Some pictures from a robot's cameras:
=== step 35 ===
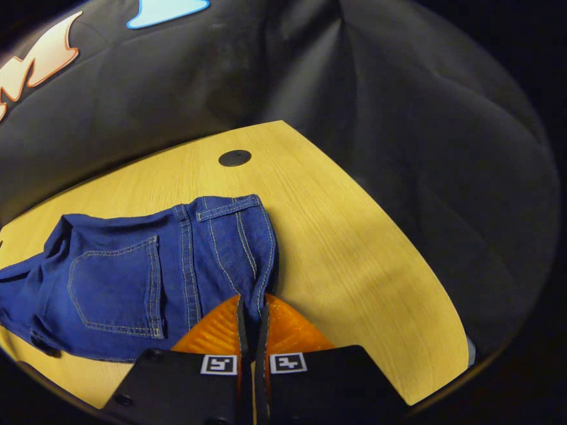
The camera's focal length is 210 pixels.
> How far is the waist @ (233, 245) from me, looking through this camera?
Around 173mm.
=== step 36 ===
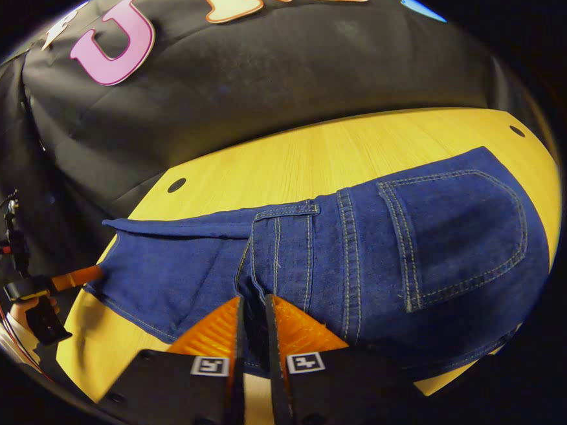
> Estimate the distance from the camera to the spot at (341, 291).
Around 129mm.
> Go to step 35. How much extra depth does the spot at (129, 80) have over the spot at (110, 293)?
Around 96mm.
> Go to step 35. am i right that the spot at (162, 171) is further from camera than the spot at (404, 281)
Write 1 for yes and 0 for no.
1
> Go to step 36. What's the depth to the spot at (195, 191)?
Around 360mm.
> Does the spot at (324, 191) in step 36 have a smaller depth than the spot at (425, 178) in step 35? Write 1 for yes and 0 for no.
1
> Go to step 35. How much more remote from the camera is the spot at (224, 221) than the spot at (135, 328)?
Around 85mm.
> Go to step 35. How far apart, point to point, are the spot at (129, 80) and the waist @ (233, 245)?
Around 392mm.
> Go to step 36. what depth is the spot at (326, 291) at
Around 135mm.
